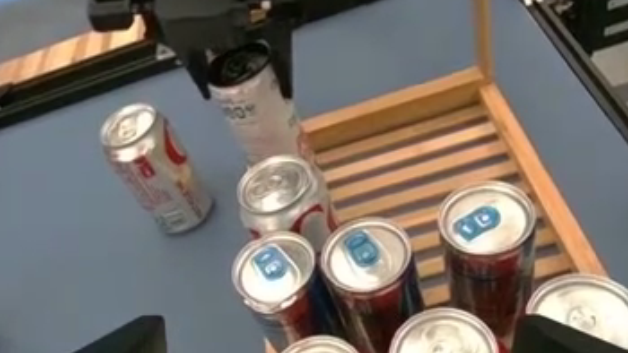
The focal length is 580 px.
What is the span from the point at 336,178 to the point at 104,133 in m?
0.23

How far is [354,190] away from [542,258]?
184mm

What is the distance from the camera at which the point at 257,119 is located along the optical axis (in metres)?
0.45

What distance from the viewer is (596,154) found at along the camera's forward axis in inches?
20.82

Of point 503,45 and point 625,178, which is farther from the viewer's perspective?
point 503,45

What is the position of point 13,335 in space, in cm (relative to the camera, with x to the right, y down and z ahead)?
(-29.7, 15.7, 54.4)

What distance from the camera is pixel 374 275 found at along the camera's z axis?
321 millimetres

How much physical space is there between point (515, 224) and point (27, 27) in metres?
3.44

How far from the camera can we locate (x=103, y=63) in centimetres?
88.8

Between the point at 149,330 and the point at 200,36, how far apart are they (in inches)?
11.10

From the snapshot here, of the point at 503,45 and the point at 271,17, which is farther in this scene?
the point at 503,45

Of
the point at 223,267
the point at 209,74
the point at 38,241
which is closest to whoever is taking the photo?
the point at 209,74

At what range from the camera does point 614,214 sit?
479 mm

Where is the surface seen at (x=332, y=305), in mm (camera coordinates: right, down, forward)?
(11, 78, 346)

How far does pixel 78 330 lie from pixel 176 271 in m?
0.11

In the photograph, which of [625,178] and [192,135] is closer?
[625,178]

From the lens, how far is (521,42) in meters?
0.67

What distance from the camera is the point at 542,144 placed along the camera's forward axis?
0.55 meters

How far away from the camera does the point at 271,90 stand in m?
0.44

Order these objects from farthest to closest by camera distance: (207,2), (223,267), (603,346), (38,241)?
1. (38,241)
2. (223,267)
3. (207,2)
4. (603,346)

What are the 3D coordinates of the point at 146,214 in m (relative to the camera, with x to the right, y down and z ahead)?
(-0.182, 0.041, 0.621)

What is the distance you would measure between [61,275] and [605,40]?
2.809ft

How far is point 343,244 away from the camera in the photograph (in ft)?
1.12
